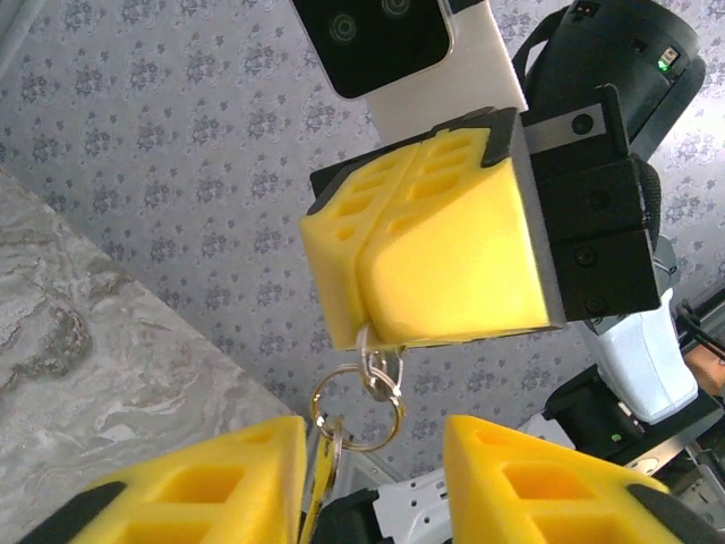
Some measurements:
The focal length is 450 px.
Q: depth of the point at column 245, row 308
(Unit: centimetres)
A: 68.6 centimetres
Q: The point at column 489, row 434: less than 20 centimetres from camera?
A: Yes
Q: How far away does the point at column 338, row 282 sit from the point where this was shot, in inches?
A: 2.9 inches
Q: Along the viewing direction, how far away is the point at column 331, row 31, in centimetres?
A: 12.1 centimetres
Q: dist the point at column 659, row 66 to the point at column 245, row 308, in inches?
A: 23.8 inches
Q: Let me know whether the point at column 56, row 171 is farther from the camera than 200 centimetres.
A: No
